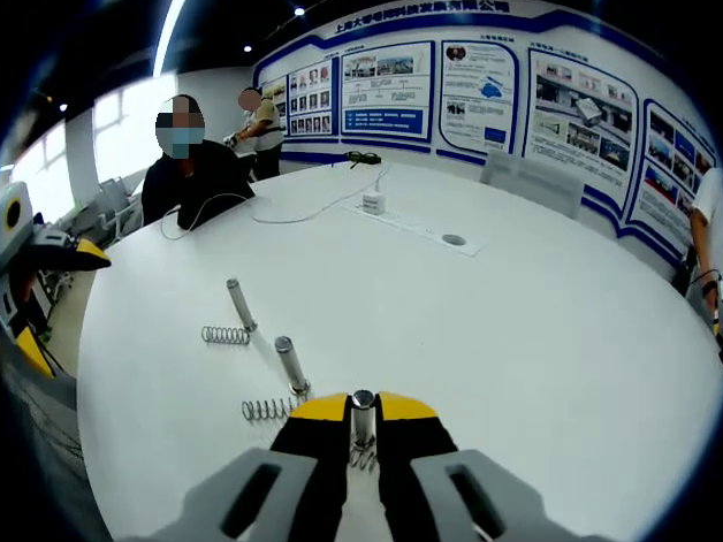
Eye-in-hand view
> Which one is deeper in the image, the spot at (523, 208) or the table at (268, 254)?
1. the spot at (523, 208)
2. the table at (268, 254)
1
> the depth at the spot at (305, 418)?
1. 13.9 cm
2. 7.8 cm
2
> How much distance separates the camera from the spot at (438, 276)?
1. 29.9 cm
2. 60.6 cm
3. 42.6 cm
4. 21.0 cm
1
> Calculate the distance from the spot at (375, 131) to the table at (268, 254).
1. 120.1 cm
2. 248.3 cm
2
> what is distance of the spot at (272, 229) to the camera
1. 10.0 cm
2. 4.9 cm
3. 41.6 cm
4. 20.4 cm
3
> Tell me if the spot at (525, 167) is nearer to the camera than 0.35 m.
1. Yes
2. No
2
